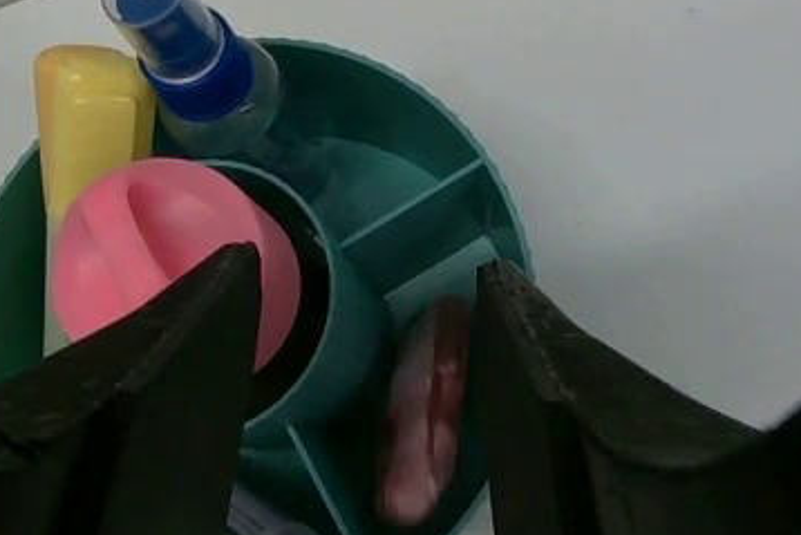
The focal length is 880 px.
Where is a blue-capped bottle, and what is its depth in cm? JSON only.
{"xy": [215, 79], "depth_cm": 19.4}
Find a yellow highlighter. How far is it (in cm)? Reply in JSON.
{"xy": [92, 90], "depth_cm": 20.0}
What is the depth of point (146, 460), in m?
0.089
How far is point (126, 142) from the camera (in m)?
0.205
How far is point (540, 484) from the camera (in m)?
0.083
